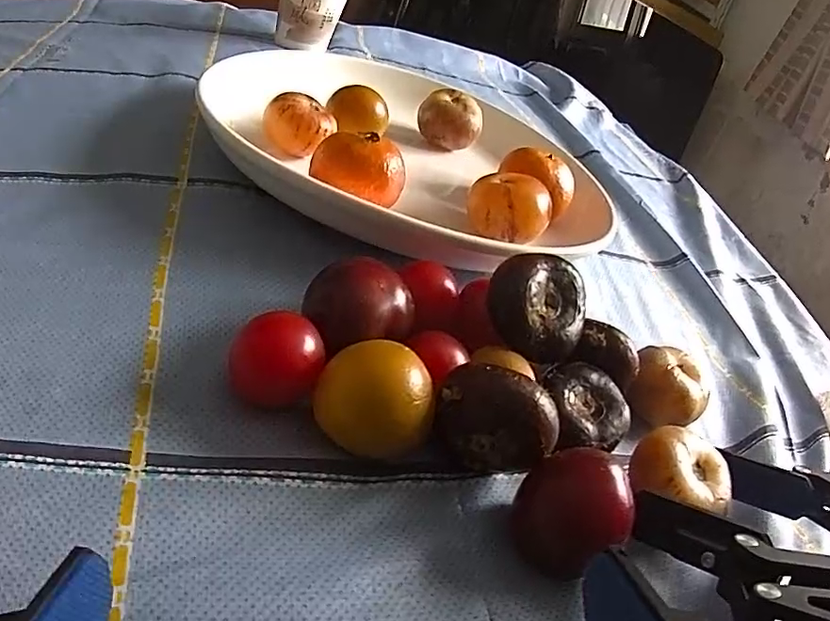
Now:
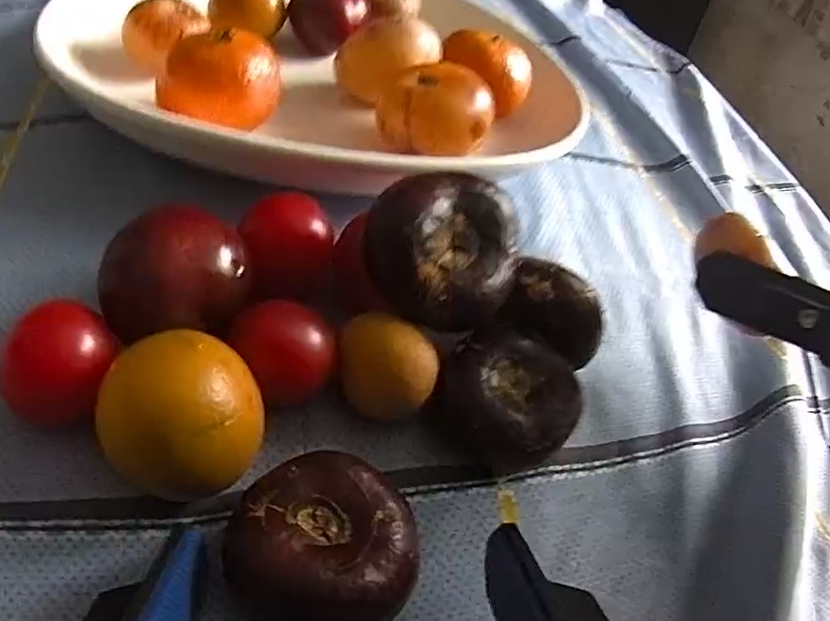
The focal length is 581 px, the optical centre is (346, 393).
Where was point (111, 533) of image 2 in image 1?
[319, 483]
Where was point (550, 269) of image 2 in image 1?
[603, 326]
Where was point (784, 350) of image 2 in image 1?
[763, 401]
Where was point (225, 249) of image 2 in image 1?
[401, 292]
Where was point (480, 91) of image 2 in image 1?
[541, 197]
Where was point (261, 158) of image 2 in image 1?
[399, 231]
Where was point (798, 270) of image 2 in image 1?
[778, 347]
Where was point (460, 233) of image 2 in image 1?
[551, 295]
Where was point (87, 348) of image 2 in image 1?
[308, 348]
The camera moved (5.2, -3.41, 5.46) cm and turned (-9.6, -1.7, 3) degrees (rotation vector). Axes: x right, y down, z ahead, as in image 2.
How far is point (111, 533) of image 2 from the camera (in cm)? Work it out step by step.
Same point in image 1: (319, 483)
Lens distortion: too large to triangulate
Estimated depth ≈ 12.3 cm
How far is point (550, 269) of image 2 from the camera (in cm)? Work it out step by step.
Same point in image 1: (603, 326)
Lens distortion: too large to triangulate
Estimated depth ≈ 15.5 cm
